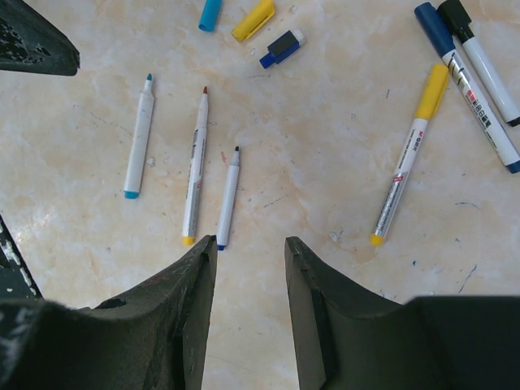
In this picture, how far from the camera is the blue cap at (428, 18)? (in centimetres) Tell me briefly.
I'd say 23 centimetres.
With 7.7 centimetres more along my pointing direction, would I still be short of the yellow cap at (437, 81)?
yes
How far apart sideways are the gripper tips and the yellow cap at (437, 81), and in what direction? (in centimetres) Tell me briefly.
13 centimetres right or so.
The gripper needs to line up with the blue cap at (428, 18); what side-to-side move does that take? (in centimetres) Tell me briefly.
My estimate is 13 centimetres right.
